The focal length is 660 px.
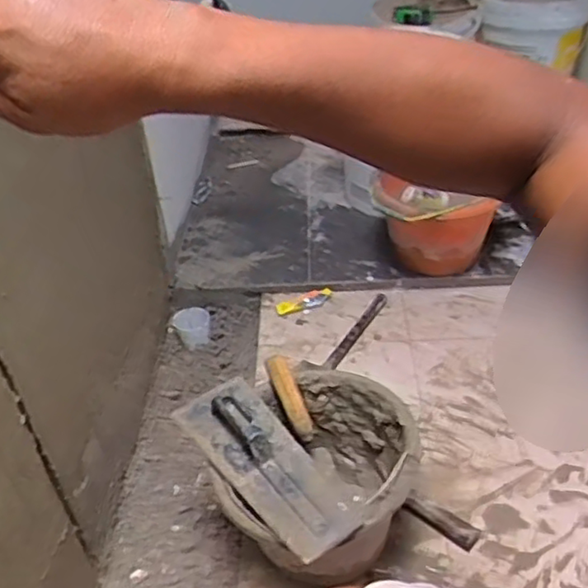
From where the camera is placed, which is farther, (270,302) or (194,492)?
(270,302)

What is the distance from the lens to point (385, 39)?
0.354 m

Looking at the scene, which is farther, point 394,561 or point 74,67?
point 394,561

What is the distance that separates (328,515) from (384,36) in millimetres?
573

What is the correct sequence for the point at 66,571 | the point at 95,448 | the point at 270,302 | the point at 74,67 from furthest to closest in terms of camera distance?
the point at 270,302 → the point at 95,448 → the point at 66,571 → the point at 74,67

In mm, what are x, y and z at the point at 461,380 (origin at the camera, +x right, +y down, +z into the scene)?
(307, 159, 1205)

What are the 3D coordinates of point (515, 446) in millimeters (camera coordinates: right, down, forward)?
(365, 252, 1082)

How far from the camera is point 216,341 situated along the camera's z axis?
137.2 cm

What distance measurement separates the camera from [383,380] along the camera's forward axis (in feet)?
3.935

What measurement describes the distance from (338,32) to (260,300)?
3.547 feet

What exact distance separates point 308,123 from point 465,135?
0.286 feet

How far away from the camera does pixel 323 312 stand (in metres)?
1.371

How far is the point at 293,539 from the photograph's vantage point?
74.1 centimetres

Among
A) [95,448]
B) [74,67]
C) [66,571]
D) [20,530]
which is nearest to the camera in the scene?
[74,67]

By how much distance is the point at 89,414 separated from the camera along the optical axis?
95.4cm

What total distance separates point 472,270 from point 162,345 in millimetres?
679

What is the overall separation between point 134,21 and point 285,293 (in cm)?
109.7

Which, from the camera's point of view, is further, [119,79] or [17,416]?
[17,416]

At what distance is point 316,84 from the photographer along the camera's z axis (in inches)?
13.58

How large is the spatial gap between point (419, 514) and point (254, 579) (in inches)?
10.12

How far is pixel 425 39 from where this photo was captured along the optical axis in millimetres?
363

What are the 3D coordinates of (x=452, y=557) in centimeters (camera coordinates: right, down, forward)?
(22.5, 37.5, 92.9)

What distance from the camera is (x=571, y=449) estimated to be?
1.078 m
